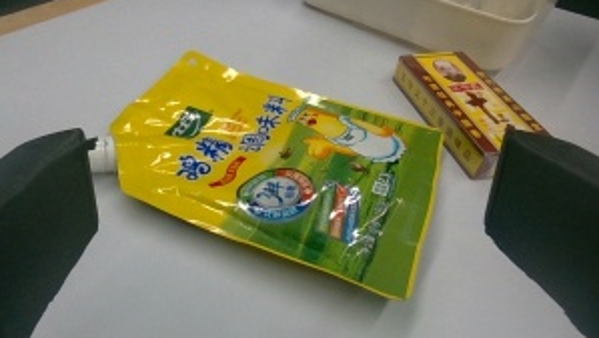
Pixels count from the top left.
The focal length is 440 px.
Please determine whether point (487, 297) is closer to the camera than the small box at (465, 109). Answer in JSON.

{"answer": true}

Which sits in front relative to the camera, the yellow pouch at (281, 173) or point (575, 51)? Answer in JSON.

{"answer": "yellow pouch at (281, 173)"}

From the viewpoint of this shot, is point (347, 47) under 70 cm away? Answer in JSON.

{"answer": true}

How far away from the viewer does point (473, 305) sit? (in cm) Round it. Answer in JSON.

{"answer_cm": 22}

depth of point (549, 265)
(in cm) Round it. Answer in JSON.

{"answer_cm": 8}

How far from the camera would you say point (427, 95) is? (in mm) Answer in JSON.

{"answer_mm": 329}

